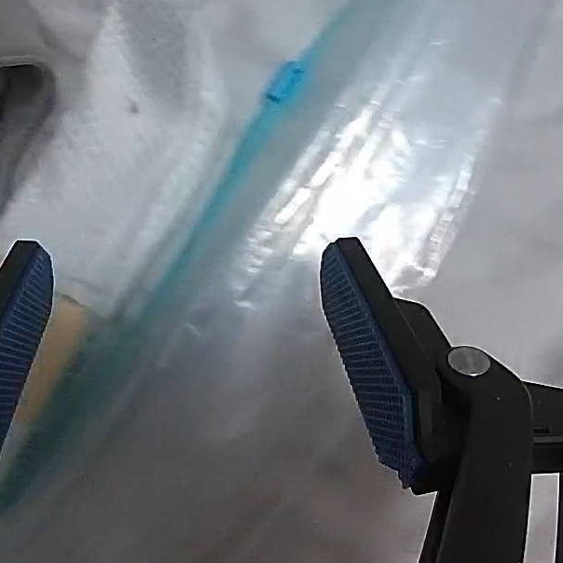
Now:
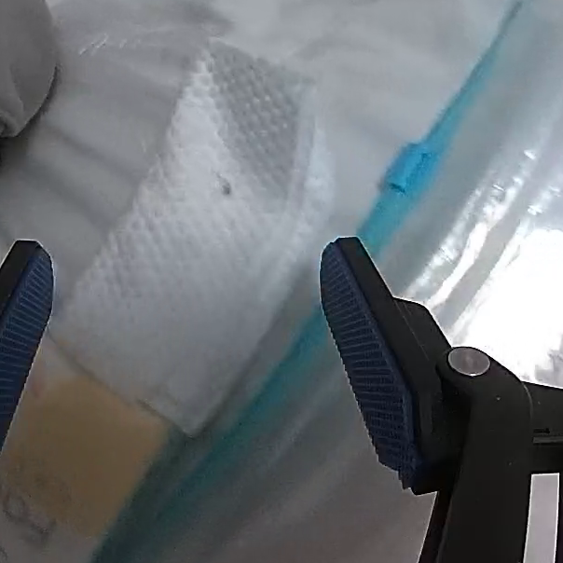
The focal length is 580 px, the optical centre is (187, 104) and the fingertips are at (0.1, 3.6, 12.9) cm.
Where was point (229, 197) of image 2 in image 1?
[136, 115]
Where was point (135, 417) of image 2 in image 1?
[58, 310]
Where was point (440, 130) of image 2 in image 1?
[315, 51]
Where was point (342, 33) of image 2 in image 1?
out of view
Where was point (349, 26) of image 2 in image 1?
out of view
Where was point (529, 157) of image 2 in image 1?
[393, 69]
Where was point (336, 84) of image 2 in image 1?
[227, 17]
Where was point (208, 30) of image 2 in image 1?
out of view
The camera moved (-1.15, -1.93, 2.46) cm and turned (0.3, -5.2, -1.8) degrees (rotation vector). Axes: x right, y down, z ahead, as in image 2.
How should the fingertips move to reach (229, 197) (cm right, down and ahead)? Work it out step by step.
Same point in image 1: (136, 115)
Lens distortion: small
Corrected for the turn = (136, 115) rotated by (-0.3, 5.2, 1.8) degrees = (188, 117)
Parallax in y = 117 - 197 = -80 px
Pixels from centre = 117 - 104 = 13 px
Depth = (focal length · move down - pixels from centre · move ahead) / parallax = (580 · (-1.93) - 13 · 2.46) / (-80) = (-1119.4 - 31.98) / (-80) = -1151.38 / (-80) = 14.4 cm
Right of the camera = (x - centre x) · depth / focal length = (229 - 187) · 14.4 / 580 = 1.0 cm
Down from the camera = (y - centre y) · depth / focal length = (197 - 104) · 14.4 / 580 = 2.3 cm
From the fingertips = (right, down, depth) - fingertips = (1.0, 2.3, 14.4) - (0.1, 3.6, 12.9) = (0.9, -1.3, 1.5) cm
Between the fingers? no
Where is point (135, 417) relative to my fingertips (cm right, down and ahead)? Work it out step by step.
Same point in image 1: (58, 310)
Lens distortion: too large to triangulate
Depth ≈ 11.9 cm
Right of the camera ≈ -1.2 cm
Down from the camera ≈ 7.2 cm
From the fingertips = (right, down, depth) - fingertips = (-1.2, 7.2, 11.9) - (0.1, 3.6, 12.9) = (-1.3, 3.6, -1.0) cm
Between the fingers? no
